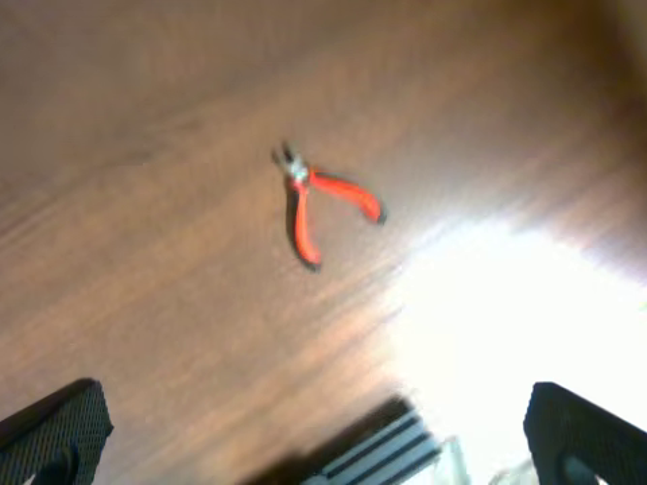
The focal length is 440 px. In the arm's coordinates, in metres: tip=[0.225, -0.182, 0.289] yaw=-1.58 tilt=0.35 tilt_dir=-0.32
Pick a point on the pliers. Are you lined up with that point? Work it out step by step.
Pliers: pixel (305, 177)
Spot straight below the gripper: (276, 246)
Error right in the picture ≈ 0.025 m
Error up in the picture ≈ 0.062 m
Picture right, in the arm's axes = (cos(yaw), sin(yaw)) = (cos(-1.58), sin(-1.58)) = (-0.009, -1.000)
Picture up, in the arm's axes = (-sin(yaw), cos(yaw)) = (1.000, -0.009)
Move = error right × picture right + error up × picture up = 0.025 × (-0.009, -1.000) + 0.062 × (1.000, -0.009) = (0.062, -0.026) m
Goal = tip + move = (0.225, -0.182) + (0.062, -0.026) = (0.287, -0.208) m
Distance to move = √(0.062² + (-0.026)²) = 0.067 m
Lined up (within 0.02 m)? 0.067 ≥ 0.02, so no
